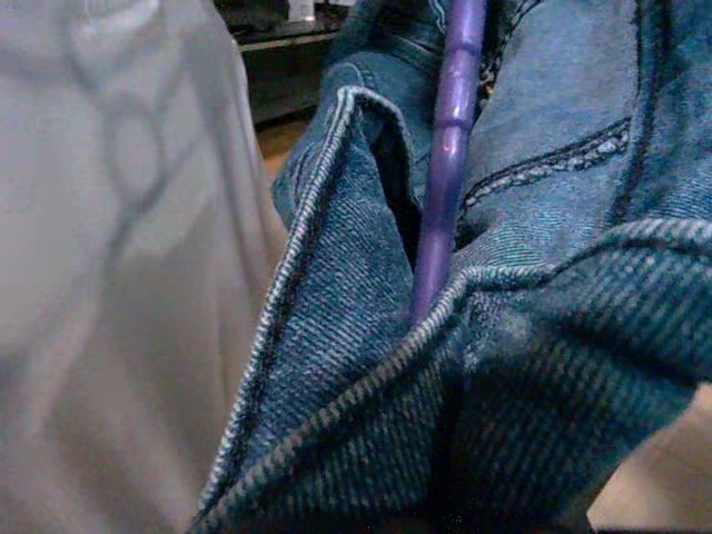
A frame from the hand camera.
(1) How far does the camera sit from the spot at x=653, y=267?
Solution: The distance between the lens and the spot at x=653, y=267 is 0.062 meters.
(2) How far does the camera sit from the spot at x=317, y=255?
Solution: The distance between the lens and the spot at x=317, y=255 is 0.069 meters.
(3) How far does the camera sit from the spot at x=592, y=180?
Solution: The distance between the lens and the spot at x=592, y=180 is 0.089 meters.
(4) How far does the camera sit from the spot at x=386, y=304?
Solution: The distance between the lens and the spot at x=386, y=304 is 0.072 meters.
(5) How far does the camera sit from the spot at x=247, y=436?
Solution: The distance between the lens and the spot at x=247, y=436 is 0.066 meters.
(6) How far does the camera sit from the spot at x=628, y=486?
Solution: The distance between the lens and the spot at x=628, y=486 is 0.768 meters.
